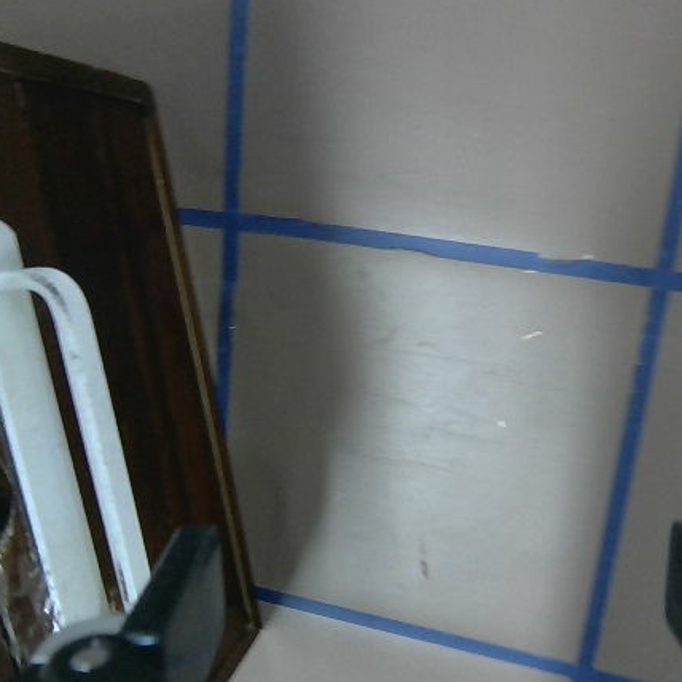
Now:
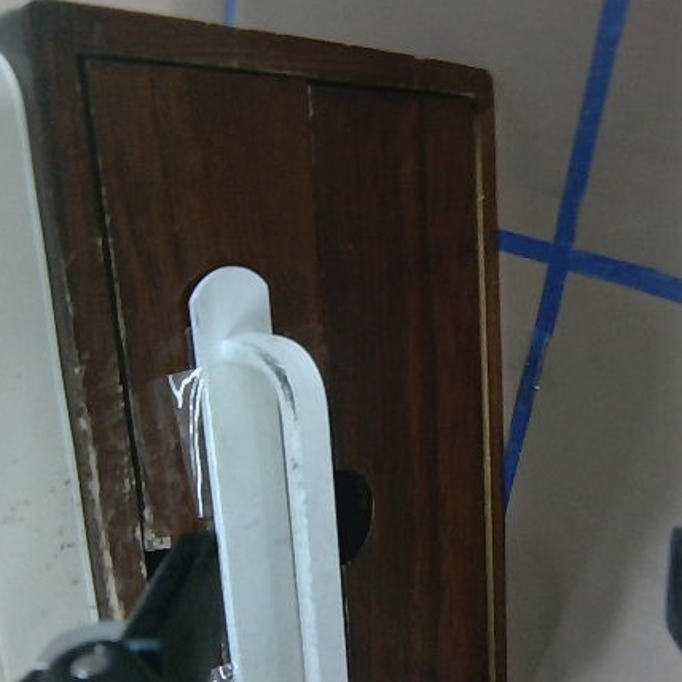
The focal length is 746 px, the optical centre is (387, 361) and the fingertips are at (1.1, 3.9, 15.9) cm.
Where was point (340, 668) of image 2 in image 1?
[134, 523]
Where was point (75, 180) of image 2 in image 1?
out of view
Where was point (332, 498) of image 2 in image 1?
[105, 385]
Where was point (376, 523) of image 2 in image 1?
[127, 441]
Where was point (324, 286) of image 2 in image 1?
[54, 240]
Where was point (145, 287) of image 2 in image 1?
out of view
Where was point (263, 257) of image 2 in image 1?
[6, 213]
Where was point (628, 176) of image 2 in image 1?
[270, 154]
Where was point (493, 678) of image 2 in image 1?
[242, 579]
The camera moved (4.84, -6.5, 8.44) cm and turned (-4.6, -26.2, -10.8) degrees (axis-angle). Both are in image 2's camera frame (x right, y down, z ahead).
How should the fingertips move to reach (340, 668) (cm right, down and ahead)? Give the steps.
Match in image 1: (134, 523)
Lens distortion: small
With the camera's turn undone = (134, 523) rotated by (4.6, 26.2, 10.8) degrees = (465, 438)
Shift in y = 438 - 668 = -230 px
Pixels from centre = 438 - 361 = 77 px
Depth = (focal length · move down - pixels from centre · move ahead) / shift = (746 · (-6.5) - 77 · 8.44) / (-230) = (-4849 - 649.88) / (-230) = -5498.88 / (-230) = 23.9 cm
Right of the camera = (x - centre x) · depth / focal length = (340 - 387) · 23.9 / 746 = -1.5 cm
Down from the camera = (y - centre y) · depth / focal length = (668 - 361) · 23.9 / 746 = 9.8 cm
From the fingertips = (right, down, depth) - fingertips = (-1.5, 9.8, 23.9) - (1.1, 3.9, 15.9) = (-2.6, 5.9, 8.0) cm
Between the fingers? no
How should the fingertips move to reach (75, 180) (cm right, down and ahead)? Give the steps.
Match in image 1: out of view, so can't triangulate
Depth by eye ≈ 19.4 cm
Right of the camera = (x - centre x) · depth / focal length = (75 - 387) · 19.4 / 746 = -8.1 cm
Down from the camera = (y - centre y) · depth / focal length = (180 - 361) · 19.4 / 746 = -4.7 cm
From the fingertips = (right, down, depth) - fingertips = (-8.1, -4.7, 19.4) - (1.1, 3.9, 15.9) = (-9.2, -8.6, 3.5) cm
Between the fingers? no
